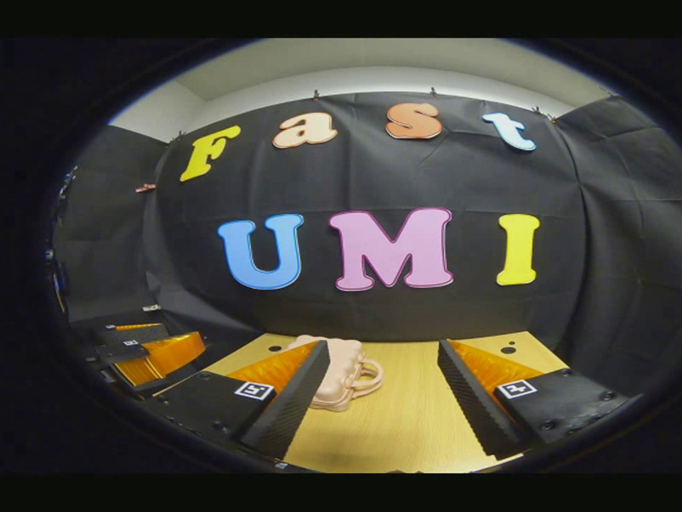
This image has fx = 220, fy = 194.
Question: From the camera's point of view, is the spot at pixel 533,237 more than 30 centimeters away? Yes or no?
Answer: yes

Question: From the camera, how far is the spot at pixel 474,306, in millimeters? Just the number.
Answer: 605

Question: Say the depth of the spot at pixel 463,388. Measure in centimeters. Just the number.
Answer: 7.3

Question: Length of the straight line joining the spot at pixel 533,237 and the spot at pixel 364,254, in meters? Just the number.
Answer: 0.604

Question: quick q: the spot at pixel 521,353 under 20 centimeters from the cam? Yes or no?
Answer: no

